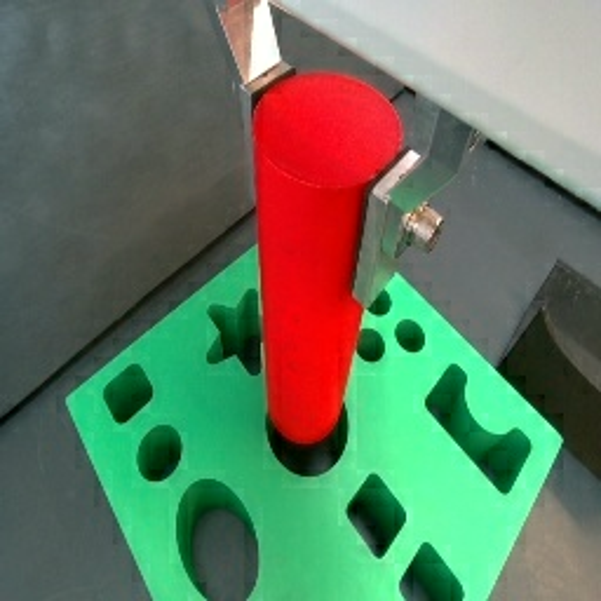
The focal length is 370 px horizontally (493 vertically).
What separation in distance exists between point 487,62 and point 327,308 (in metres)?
0.085

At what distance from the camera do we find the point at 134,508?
207mm

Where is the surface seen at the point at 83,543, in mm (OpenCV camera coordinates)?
(-140, 120, 243)

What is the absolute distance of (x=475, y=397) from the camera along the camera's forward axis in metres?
0.249

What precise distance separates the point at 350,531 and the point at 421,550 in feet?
0.151

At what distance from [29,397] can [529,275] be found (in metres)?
0.462

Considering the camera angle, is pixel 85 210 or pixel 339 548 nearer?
pixel 339 548

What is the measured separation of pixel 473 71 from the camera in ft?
0.219

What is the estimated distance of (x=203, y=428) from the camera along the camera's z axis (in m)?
0.230

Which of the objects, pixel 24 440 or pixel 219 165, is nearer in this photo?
pixel 24 440

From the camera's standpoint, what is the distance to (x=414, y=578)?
237 mm

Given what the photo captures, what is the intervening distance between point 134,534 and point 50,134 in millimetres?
229

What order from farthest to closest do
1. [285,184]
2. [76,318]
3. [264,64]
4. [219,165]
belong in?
[219,165], [76,318], [264,64], [285,184]

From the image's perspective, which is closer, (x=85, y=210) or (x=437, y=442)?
(x=437, y=442)

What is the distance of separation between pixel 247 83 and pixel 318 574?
0.183 metres

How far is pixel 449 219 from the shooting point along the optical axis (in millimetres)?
403

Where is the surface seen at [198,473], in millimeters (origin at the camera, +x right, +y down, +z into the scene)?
(-56, 76, 218)

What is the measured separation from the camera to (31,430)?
0.905 feet

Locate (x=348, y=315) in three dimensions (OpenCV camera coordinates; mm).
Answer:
(22, 4, 149)

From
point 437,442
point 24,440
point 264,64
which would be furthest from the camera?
point 24,440

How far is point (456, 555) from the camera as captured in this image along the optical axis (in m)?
0.203

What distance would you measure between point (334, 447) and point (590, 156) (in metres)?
0.235

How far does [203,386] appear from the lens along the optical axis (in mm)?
244
